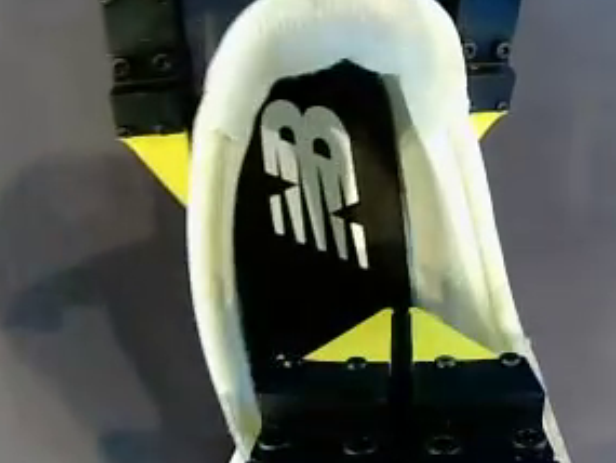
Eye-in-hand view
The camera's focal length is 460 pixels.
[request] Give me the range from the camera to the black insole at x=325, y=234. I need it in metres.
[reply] About 0.144m from the camera.
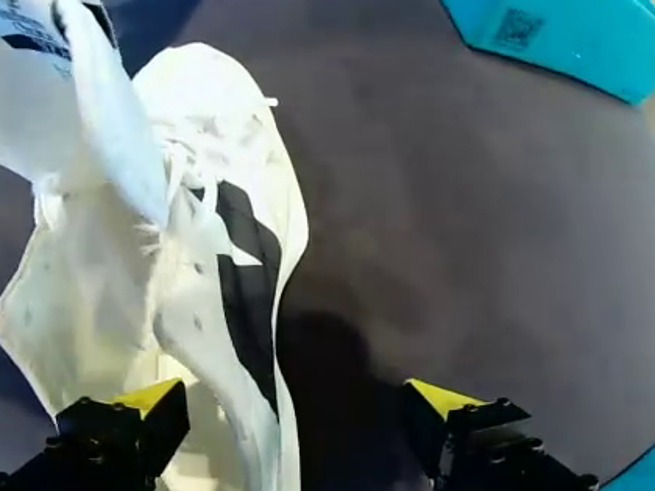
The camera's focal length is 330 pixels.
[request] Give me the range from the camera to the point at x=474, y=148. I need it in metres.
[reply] About 0.213m from the camera.
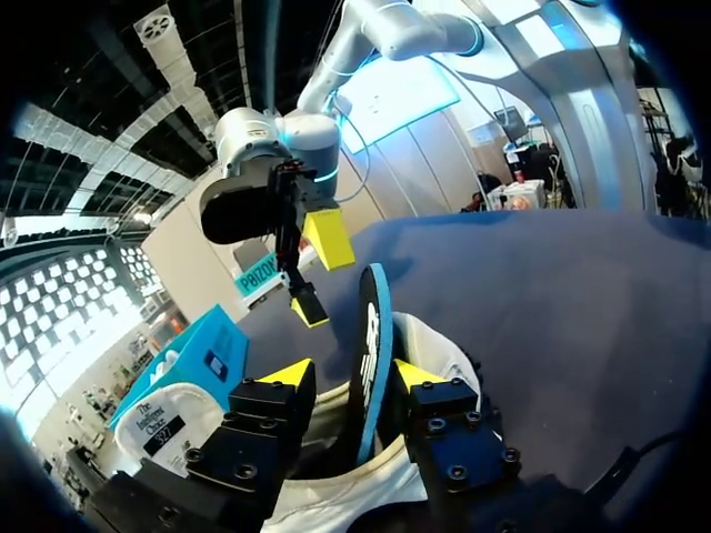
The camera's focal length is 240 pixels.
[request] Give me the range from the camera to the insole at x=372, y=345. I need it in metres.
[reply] About 0.104m from the camera.
